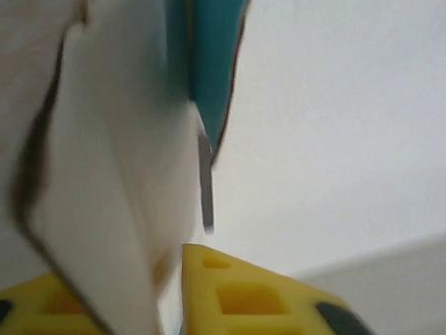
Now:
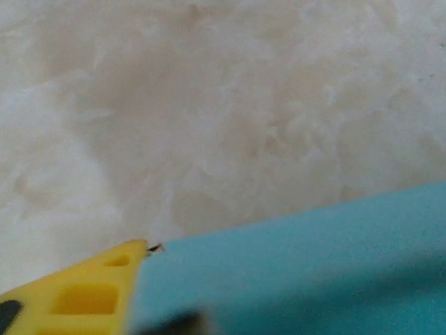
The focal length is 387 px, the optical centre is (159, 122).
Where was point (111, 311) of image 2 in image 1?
on the gripper
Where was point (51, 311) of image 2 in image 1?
on the gripper
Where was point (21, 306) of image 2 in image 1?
on the gripper
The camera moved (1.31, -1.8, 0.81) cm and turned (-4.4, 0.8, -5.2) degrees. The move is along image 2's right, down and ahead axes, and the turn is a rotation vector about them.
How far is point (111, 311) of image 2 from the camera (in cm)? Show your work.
Same point in image 1: it moves with the camera, so can't triangulate
Depth by eye ≈ 6.7 cm
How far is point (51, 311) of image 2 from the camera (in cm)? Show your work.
Same point in image 1: it moves with the camera, so can't triangulate
Depth by eye ≈ 6.6 cm
